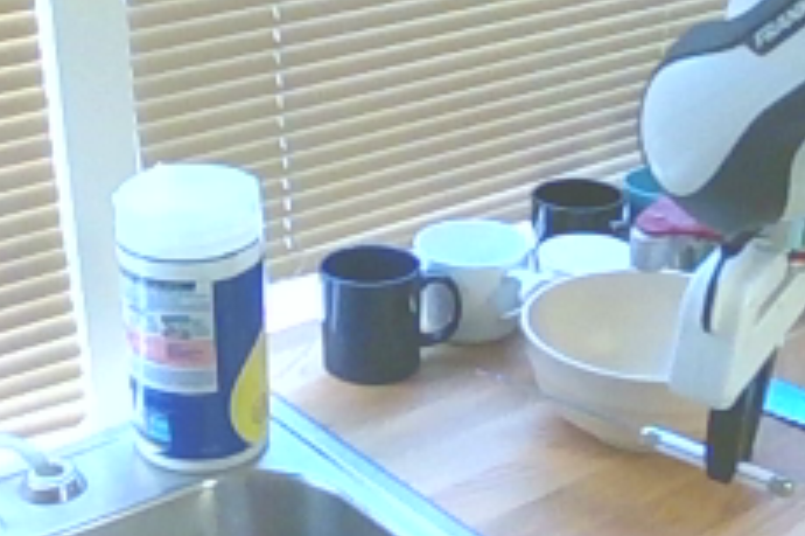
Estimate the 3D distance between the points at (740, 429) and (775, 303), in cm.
9.7
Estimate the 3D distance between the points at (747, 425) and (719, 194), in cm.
26.1
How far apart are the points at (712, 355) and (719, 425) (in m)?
0.124
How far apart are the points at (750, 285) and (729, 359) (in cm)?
4.1
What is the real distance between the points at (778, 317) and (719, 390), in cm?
8.3
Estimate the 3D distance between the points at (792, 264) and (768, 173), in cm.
18.3
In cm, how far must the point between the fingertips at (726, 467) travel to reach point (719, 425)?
4.3
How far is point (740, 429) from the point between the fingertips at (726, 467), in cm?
4.6
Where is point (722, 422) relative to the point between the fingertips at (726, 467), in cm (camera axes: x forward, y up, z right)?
-3.1, 3.2, -1.3
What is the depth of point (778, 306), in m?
0.798
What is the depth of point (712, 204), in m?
0.643
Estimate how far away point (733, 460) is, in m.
0.863
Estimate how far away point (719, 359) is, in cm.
74.7
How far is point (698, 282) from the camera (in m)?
0.749
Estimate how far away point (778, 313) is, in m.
0.802
